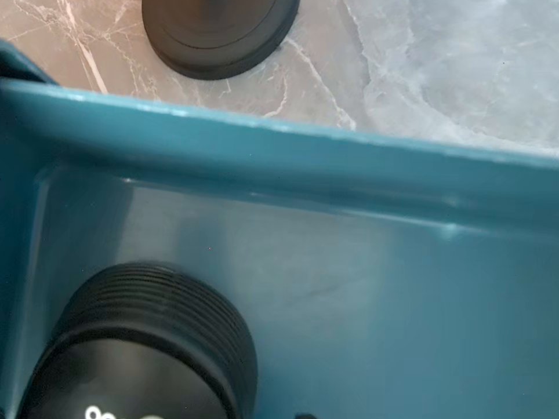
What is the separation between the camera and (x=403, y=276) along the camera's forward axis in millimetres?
125

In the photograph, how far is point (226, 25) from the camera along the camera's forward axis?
27.7 cm

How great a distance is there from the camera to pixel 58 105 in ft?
0.22

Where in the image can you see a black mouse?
(135, 357)

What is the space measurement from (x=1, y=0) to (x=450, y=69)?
1.186 ft

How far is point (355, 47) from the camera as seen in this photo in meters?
0.29

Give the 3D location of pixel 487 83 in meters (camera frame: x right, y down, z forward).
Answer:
(0.119, -0.071, 0.283)

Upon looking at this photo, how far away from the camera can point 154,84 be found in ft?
0.94

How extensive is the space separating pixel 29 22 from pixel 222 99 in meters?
0.19

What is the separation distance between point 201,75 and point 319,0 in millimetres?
94

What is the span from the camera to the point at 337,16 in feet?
0.96

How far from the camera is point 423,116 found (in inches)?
11.03

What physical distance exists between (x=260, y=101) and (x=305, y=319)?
19.4cm

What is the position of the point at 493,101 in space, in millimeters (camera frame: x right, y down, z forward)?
(121, -60, 281)

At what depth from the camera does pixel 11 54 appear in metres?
0.06
